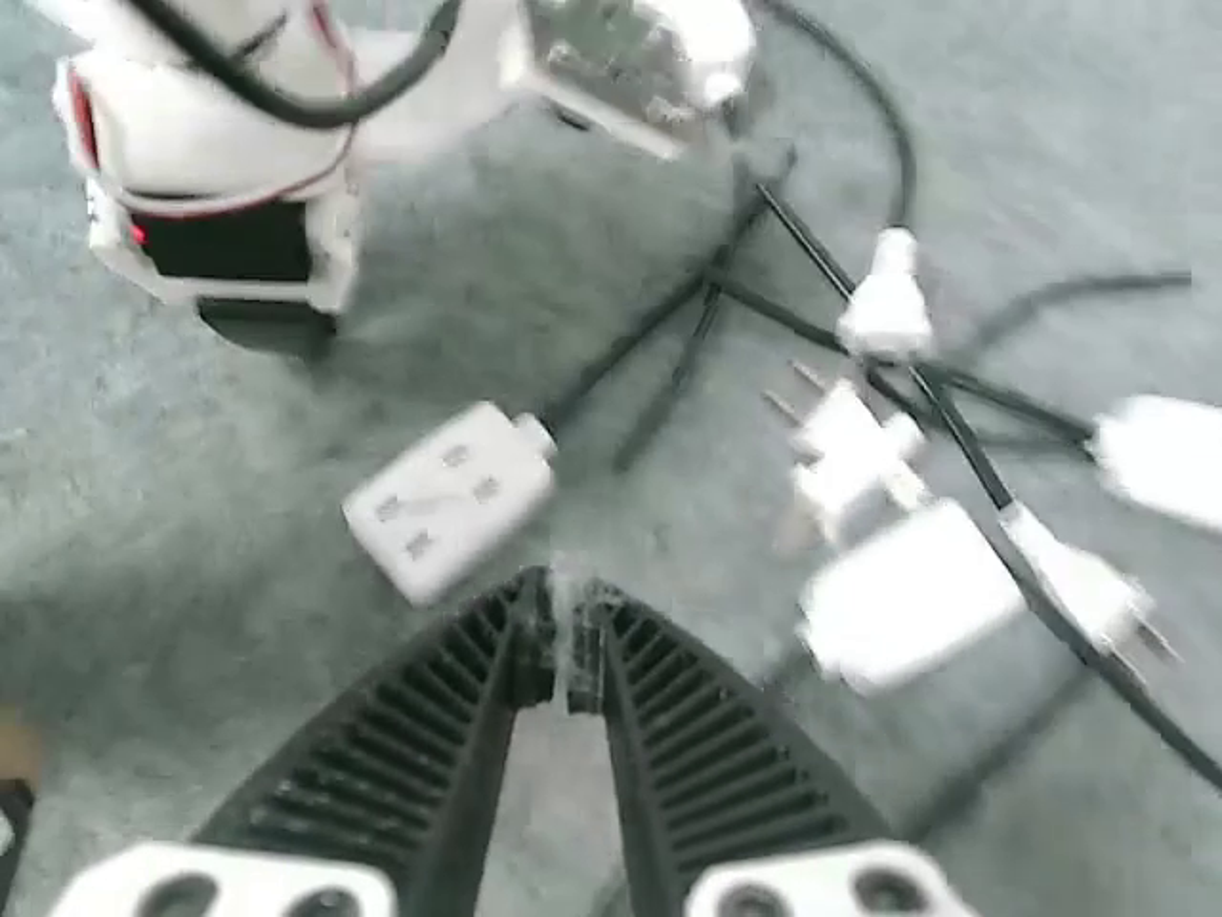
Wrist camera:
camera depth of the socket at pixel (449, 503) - 23.6 centimeters
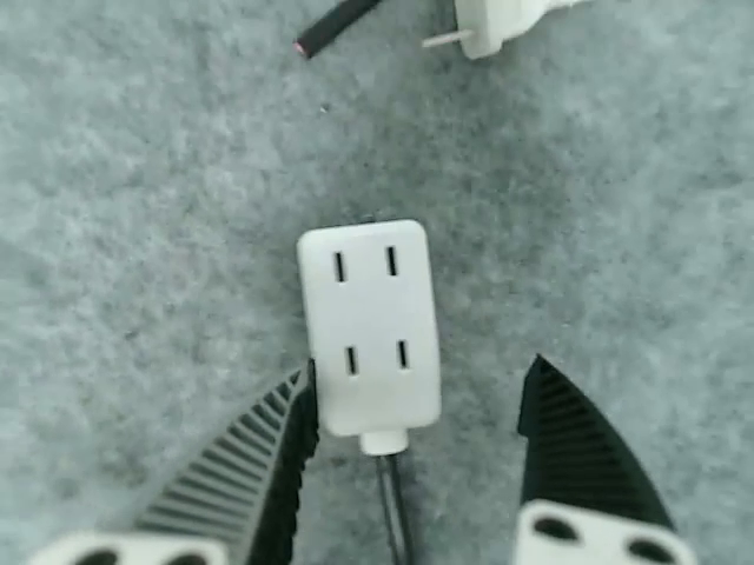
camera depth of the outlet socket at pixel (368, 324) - 12.5 centimeters
